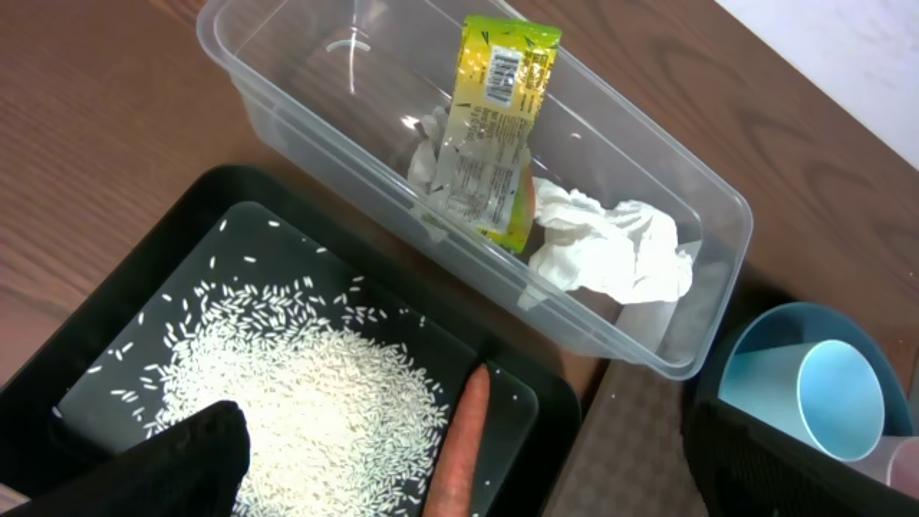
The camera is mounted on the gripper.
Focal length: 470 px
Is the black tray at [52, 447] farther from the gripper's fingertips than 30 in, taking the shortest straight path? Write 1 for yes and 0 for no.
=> 0
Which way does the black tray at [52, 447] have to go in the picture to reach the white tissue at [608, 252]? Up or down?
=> up
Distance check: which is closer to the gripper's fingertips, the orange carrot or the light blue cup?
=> orange carrot
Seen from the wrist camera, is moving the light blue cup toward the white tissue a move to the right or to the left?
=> left
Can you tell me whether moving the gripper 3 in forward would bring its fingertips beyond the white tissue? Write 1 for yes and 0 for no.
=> 0
